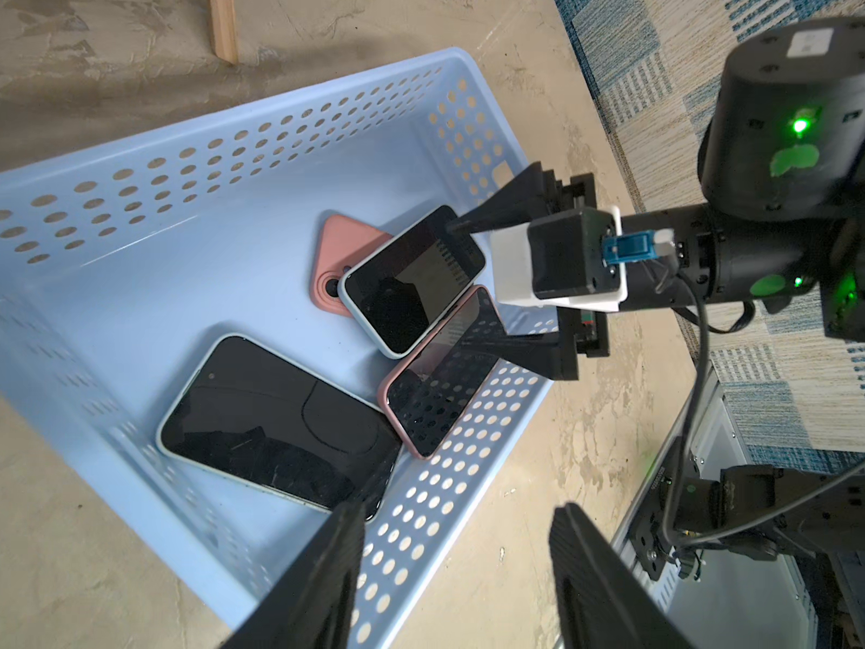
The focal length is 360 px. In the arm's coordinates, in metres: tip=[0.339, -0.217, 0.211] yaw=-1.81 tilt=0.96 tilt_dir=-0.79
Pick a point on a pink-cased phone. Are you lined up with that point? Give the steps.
Pink-cased phone: pixel (350, 239)
Spot straight below the gripper: (298, 472)
Gap right in the image ≈ 0.018 m
Gap up in the image ≈ 0.159 m
Image right, in the arm's axes = (cos(yaw), sin(yaw)) = (cos(-1.81), sin(-1.81)) = (-0.237, -0.972)
Image up, in the arm's axes = (-sin(yaw), cos(yaw)) = (0.972, -0.237)
Move = gap right * image right + gap up * image up = 0.018 * (-0.237, -0.972) + 0.159 * (0.972, -0.237) = (0.150, -0.055) m
New position = tip + move = (0.339, -0.217) + (0.150, -0.055) = (0.489, -0.272) m
Distance to move = sqrt(0.150^2 + (-0.055)^2) = 0.160 m
Lined up (within 0.02 m)? 0.160 >= 0.02, so no
